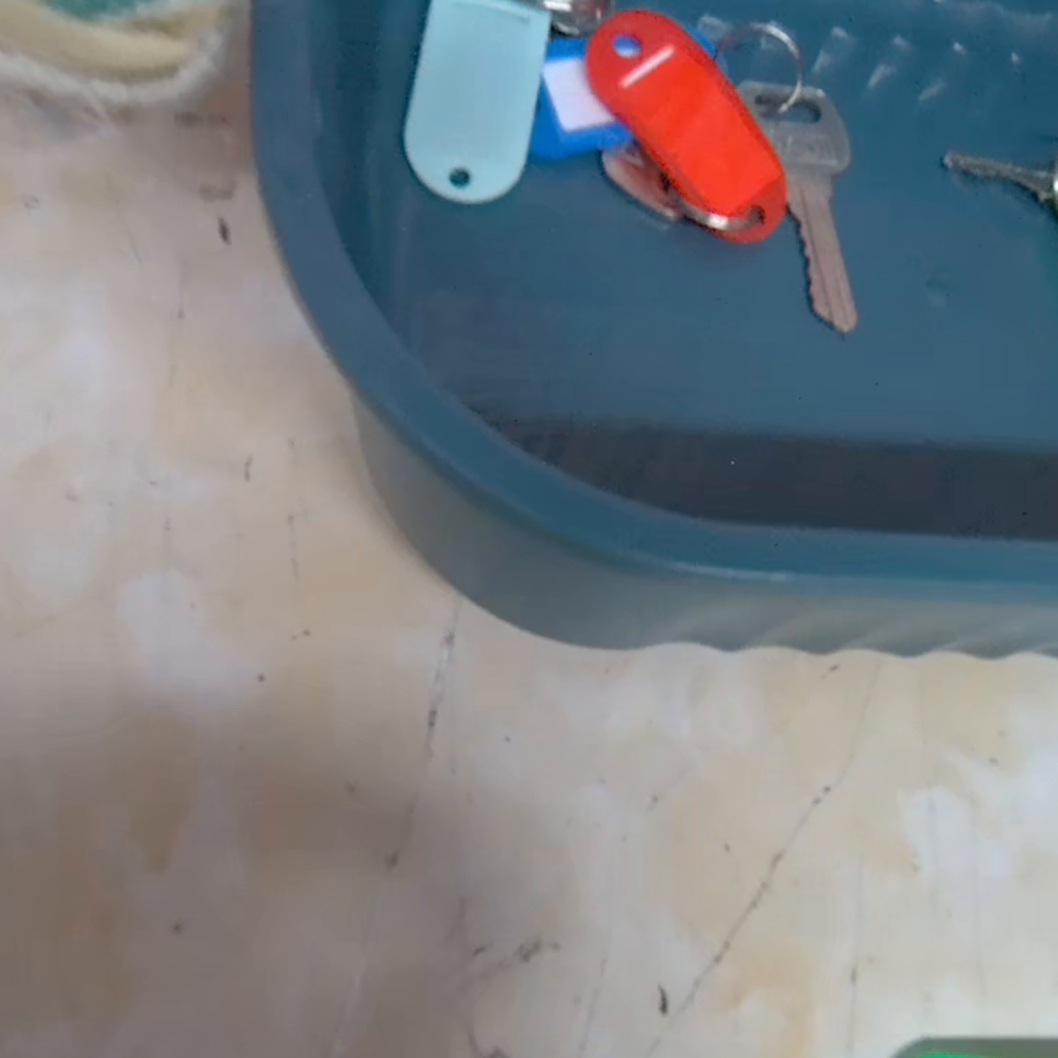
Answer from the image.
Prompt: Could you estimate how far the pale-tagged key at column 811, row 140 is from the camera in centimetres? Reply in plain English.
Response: I'd say 19.6 cm.

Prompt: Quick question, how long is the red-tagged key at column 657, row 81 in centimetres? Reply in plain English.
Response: Around 4.9 cm long.

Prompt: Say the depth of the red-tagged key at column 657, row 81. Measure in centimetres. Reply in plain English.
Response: Estimated at 18.3 cm.

